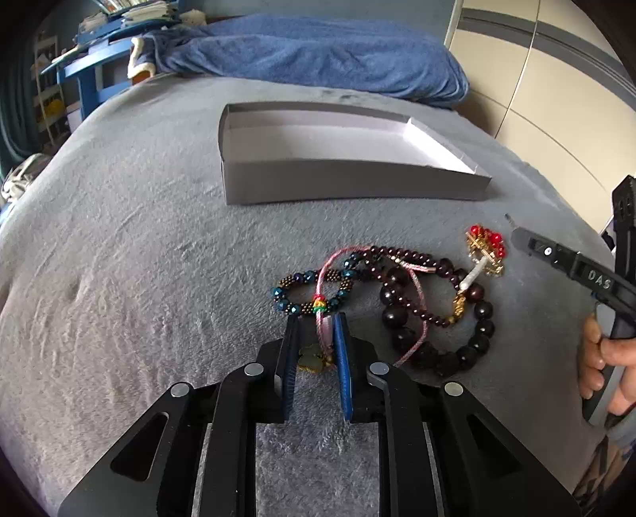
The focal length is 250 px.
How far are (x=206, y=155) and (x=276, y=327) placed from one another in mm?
202

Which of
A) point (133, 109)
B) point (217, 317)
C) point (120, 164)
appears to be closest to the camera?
point (217, 317)

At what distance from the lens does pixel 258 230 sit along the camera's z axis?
0.159 metres

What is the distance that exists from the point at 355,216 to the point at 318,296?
8.3 cm

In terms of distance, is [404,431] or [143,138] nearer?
[404,431]

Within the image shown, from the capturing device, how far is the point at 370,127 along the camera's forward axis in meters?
0.333

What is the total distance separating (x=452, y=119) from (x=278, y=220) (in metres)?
0.876

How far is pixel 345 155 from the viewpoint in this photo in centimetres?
25.5

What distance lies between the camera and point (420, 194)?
0.215m

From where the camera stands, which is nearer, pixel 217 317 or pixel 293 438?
pixel 293 438

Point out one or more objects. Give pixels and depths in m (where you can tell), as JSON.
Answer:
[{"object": "grey open box", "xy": [349, 185], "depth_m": 0.184}, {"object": "blue blanket", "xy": [318, 51]}, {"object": "small gold charm", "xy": [311, 357], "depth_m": 0.106}, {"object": "pink cord bracelet", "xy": [319, 286]}]

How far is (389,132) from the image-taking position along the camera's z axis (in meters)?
0.345

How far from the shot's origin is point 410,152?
0.301 metres

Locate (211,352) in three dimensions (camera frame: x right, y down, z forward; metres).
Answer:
(-0.050, 0.042, 0.103)

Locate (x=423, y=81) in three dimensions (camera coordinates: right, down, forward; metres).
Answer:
(0.409, -0.701, 0.688)

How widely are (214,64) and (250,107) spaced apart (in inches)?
26.06

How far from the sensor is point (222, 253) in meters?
0.142

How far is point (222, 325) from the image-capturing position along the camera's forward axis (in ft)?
0.370
